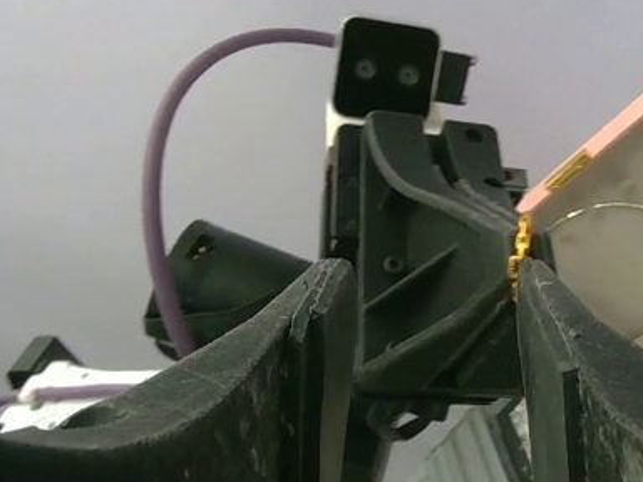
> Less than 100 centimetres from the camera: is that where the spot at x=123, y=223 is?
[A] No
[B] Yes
B
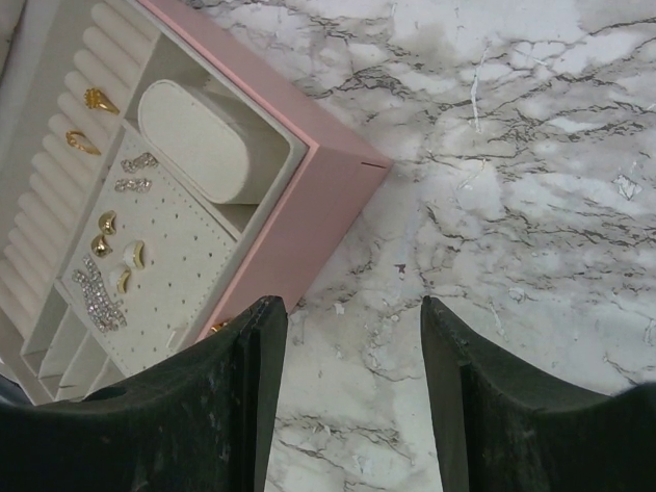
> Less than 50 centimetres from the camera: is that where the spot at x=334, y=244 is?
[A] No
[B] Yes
B
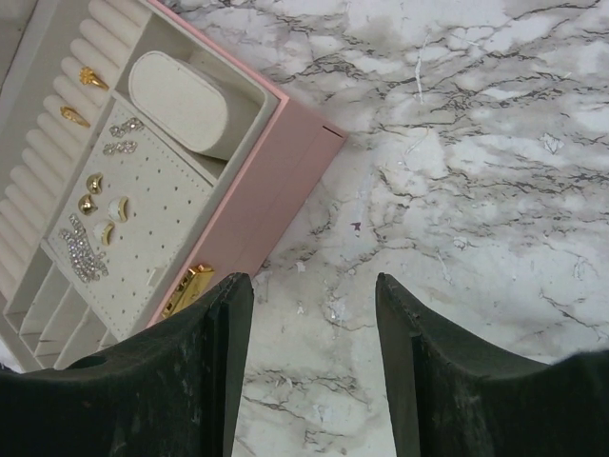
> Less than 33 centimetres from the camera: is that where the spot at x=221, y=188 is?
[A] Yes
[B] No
A
